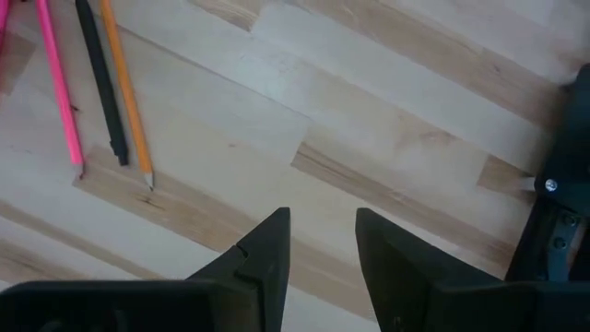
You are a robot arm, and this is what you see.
**You're looking through the wrist camera. How would you move to aim straight at the black pen at x=107, y=100, in cm? Use signs: + is right and down.**
[-16.4, -2.2]

**Please say distance from gripper finger tip until the orange pencil at x=140, y=144. [cm]**
19.5

**how much further forward from the jaw tips to the black pen at x=107, y=100
[cm]**
14.9

